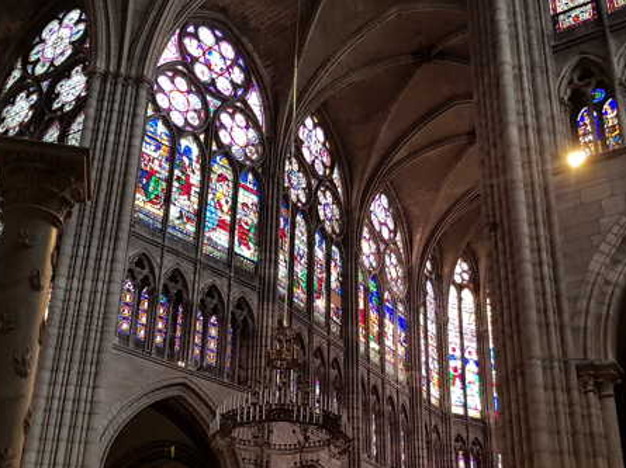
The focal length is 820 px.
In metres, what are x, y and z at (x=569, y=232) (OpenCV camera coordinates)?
(3.59, -0.02, 11.37)

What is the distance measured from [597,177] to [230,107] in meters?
12.9

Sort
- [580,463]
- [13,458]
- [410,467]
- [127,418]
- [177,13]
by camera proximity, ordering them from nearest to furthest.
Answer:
[13,458] → [580,463] → [127,418] → [177,13] → [410,467]

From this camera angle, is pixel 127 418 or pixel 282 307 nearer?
pixel 127 418

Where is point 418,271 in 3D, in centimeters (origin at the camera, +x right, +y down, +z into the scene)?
(371, 134, 2868)

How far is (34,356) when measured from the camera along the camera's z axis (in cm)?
602

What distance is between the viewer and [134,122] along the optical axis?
18.2 meters

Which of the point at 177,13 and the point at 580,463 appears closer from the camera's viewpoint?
the point at 580,463

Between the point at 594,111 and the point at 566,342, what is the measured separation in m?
3.95

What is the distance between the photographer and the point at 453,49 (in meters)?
24.2

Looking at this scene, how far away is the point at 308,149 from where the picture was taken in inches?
995

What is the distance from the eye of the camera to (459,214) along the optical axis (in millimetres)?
29253

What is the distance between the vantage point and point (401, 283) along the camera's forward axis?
28034 millimetres

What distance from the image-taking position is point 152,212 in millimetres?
19289

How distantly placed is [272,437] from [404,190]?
497 inches

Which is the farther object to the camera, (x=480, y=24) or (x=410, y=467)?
(x=410, y=467)

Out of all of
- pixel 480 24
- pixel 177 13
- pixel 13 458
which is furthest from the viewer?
pixel 177 13

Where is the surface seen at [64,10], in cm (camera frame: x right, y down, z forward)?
(-663, -594, 2306)

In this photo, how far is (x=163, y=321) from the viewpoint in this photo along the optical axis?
18484 mm

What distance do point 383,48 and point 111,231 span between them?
1103cm

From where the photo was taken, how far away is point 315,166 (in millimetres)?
25306

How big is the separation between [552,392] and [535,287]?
147 cm

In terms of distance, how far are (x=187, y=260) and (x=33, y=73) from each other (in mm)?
7301
